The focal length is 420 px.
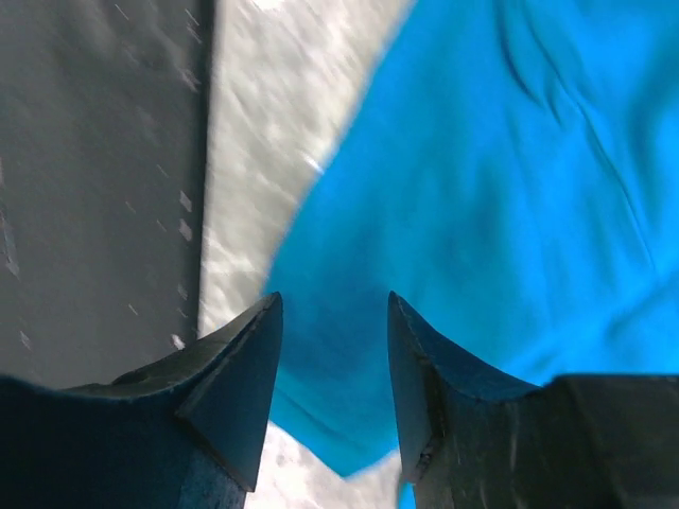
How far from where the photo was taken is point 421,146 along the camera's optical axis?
13.6 centimetres

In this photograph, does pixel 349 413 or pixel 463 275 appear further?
pixel 349 413

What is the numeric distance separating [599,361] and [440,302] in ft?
0.247

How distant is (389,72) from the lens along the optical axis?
12.7 cm

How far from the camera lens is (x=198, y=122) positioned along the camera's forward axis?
0.445 ft

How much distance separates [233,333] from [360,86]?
0.084 m

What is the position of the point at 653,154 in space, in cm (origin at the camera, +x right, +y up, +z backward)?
(10.1, 3.2, -13.6)

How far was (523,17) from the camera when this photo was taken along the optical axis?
0.389ft

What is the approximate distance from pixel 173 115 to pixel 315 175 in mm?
49

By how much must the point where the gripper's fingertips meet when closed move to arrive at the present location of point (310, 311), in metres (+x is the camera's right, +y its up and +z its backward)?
(-0.009, -0.004, -0.013)

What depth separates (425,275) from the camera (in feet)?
0.517

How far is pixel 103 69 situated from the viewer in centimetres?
12.6

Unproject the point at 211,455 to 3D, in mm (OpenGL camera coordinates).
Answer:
(-25, -37, -75)

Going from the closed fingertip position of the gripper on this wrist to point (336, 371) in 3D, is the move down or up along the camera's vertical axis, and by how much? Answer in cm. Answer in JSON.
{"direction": "down", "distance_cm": 3.1}

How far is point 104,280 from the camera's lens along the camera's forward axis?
0.521 feet

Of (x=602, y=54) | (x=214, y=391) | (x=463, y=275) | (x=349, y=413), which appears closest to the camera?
(x=214, y=391)

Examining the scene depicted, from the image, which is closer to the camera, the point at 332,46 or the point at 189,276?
the point at 332,46

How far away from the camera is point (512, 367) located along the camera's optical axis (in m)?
0.173

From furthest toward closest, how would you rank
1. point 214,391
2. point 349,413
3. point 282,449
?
point 282,449 → point 349,413 → point 214,391

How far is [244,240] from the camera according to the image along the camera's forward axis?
0.155m

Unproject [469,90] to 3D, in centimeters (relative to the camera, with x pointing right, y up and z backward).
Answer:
(3.7, 5.0, -12.8)

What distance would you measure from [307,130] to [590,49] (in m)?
0.089

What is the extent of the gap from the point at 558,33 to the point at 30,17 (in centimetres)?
15.3

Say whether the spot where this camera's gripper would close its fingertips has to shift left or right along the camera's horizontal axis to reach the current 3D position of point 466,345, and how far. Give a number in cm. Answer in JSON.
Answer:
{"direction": "right", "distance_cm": 5.4}

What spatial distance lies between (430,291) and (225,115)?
9.6 centimetres

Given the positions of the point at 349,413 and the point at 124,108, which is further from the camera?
the point at 349,413

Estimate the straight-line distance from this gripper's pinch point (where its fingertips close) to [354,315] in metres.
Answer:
0.018
